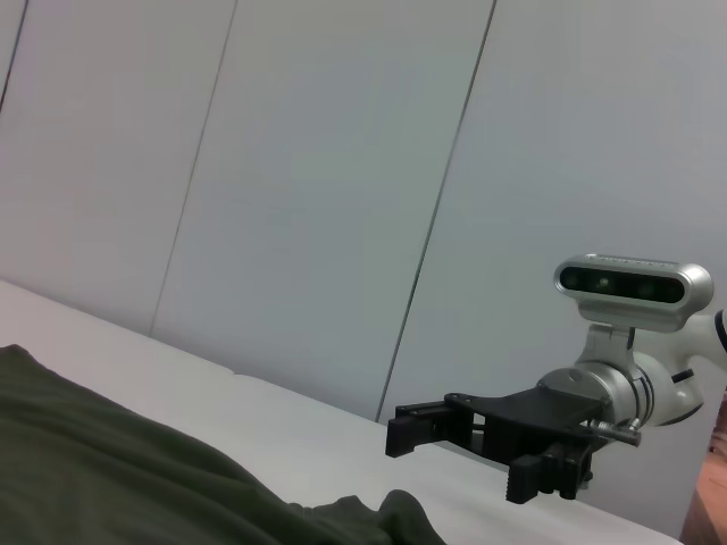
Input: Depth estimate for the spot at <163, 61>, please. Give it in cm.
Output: Looks like 108 cm.
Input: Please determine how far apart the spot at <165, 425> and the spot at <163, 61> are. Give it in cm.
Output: Straight line: 64 cm.
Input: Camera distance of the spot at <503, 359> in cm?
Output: Approximately 89 cm.
